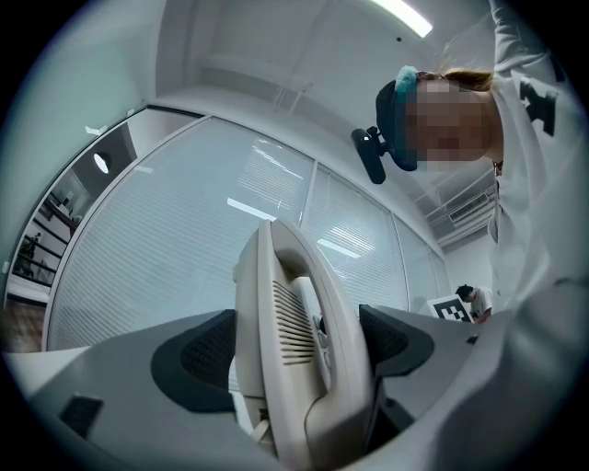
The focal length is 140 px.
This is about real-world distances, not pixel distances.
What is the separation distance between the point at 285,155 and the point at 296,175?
22.5cm

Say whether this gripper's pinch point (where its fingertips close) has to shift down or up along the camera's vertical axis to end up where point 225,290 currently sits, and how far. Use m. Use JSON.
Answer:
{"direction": "down", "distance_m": 0.155}

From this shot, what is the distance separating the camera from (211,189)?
2.083 ft

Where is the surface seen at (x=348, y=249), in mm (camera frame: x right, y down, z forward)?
(341, 84, 861)

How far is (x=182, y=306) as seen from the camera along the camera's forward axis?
1.285 feet

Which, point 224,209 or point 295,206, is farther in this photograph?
point 295,206

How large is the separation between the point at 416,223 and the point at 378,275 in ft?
5.22

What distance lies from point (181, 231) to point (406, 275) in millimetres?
1621

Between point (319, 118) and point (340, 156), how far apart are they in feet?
2.48

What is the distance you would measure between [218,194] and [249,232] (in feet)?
0.87

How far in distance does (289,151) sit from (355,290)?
1171 mm

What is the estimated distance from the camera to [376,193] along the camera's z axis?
1423 millimetres

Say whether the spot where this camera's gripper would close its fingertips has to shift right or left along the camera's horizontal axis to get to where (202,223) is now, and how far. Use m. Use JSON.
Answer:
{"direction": "left", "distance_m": 0.422}

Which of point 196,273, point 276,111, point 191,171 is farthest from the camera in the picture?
point 276,111

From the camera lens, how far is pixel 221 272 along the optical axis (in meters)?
0.51

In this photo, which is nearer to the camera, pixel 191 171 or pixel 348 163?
pixel 191 171

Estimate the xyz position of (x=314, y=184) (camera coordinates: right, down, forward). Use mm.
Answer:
(143, -402, 1017)

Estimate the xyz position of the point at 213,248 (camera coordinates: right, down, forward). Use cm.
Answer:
(-34.5, 5.0, 53.0)

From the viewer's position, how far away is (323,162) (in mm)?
1190

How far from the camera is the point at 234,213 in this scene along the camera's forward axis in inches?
25.15

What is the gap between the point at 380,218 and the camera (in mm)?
1252

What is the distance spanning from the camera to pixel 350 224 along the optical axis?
98.9 centimetres

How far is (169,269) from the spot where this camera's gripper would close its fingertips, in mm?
588

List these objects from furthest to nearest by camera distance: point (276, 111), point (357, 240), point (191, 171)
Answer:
1. point (276, 111)
2. point (357, 240)
3. point (191, 171)

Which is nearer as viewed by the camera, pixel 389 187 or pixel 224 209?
pixel 224 209

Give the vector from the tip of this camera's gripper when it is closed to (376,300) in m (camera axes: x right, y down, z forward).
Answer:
(0.517, 0.358, 0.667)

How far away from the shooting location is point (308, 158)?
1.15 meters
